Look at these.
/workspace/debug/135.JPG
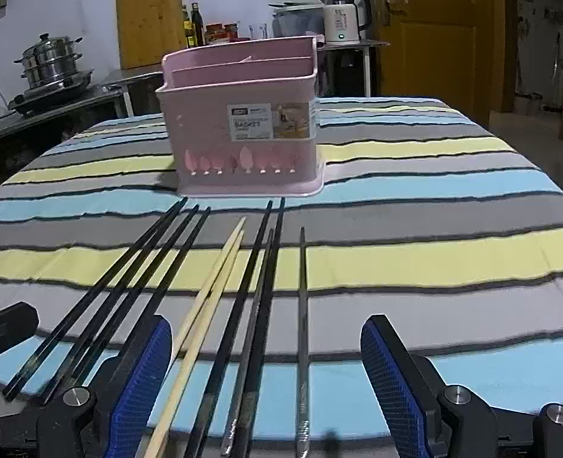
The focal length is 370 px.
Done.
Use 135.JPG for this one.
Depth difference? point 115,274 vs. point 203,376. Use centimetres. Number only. 7.7
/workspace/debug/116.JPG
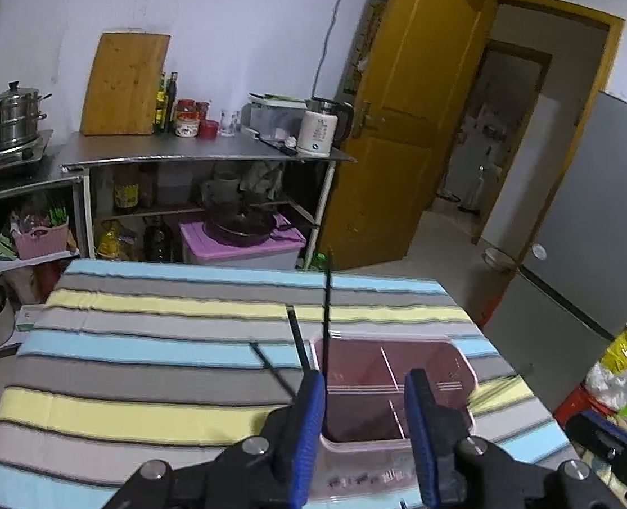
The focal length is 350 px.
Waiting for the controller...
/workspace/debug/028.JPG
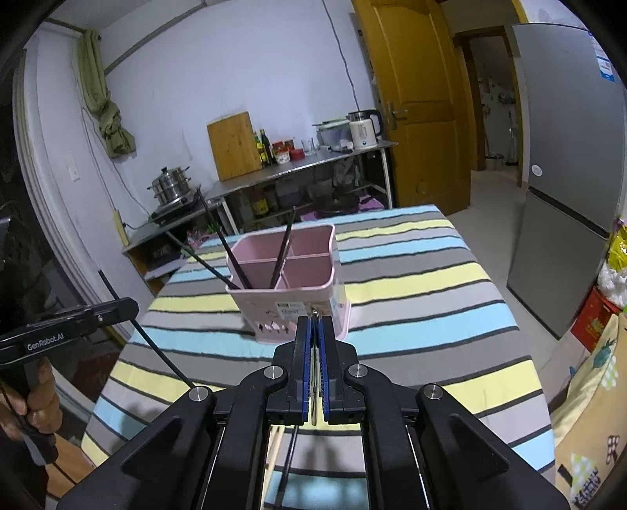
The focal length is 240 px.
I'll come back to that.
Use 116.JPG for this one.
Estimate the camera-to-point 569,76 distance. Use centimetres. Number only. 202.2
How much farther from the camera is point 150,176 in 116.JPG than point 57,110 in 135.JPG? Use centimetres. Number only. 22.1
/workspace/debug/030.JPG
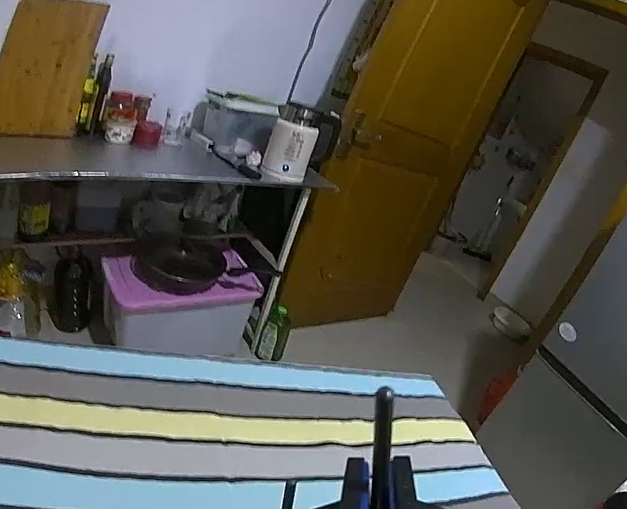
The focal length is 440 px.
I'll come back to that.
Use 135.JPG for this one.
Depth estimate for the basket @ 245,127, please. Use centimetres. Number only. 31.3
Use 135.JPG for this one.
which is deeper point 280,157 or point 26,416 point 280,157
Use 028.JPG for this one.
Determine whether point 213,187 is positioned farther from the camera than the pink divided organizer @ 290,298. yes
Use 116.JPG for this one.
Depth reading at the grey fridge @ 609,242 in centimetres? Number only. 84.7
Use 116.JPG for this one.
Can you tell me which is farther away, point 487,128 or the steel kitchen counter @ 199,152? point 487,128
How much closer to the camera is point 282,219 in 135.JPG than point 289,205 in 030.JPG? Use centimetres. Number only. 129.7
